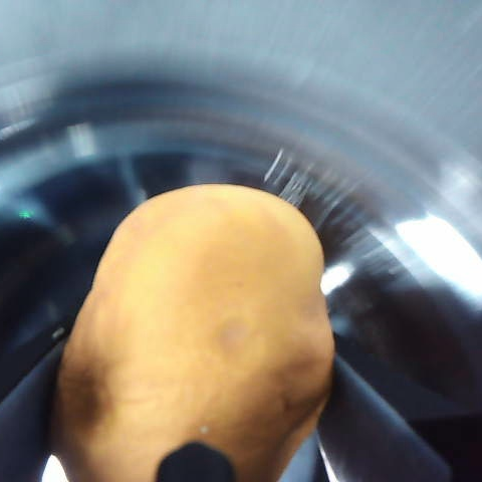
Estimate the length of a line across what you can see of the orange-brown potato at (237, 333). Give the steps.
Real size ≈ 6.1 cm
Endpoints: (71, 333), (331, 333)
Apparent size = 331 − 71 = 260 px
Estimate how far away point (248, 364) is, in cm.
9.0
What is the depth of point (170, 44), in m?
0.32
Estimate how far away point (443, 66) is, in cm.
30.0
